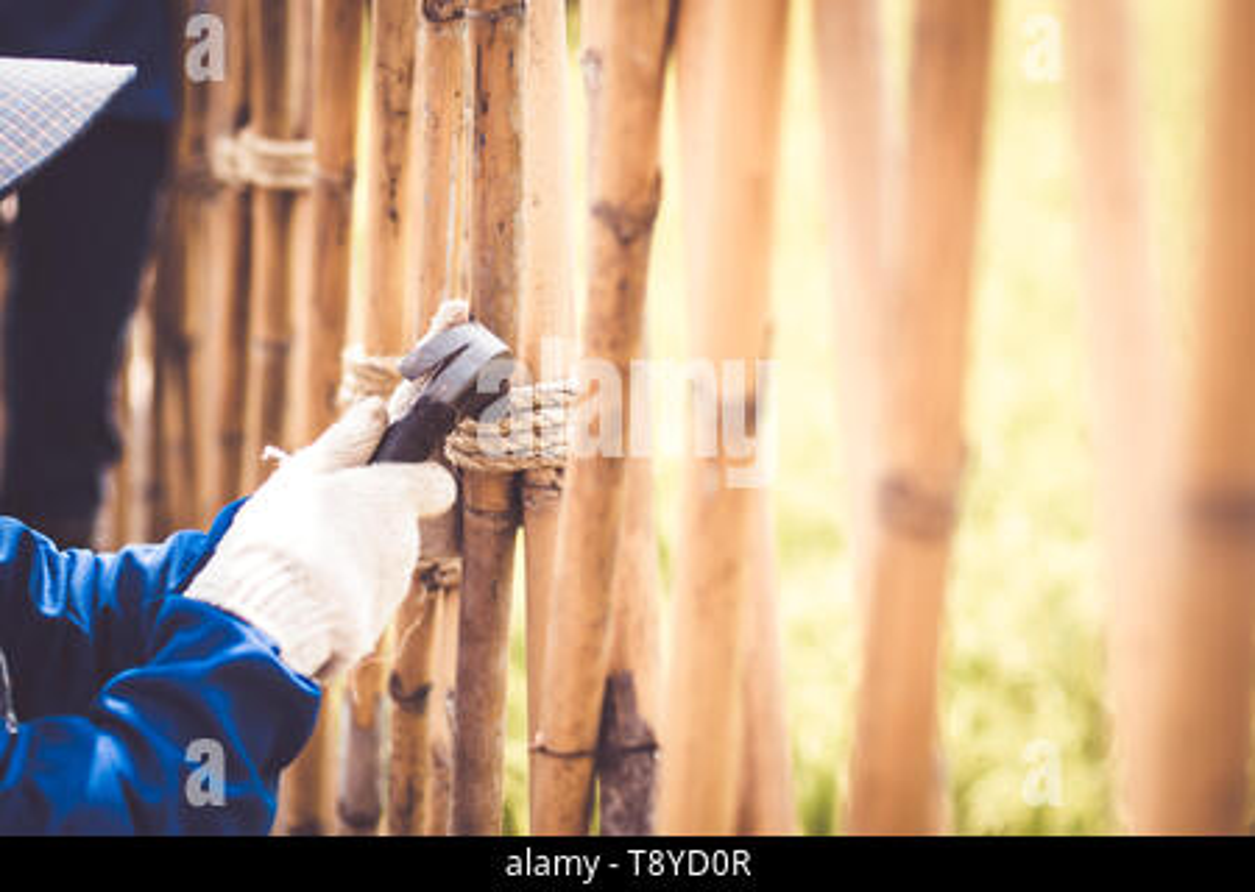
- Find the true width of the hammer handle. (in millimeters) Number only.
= 30
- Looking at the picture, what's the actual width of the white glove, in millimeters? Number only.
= 101
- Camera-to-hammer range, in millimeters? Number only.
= 1011
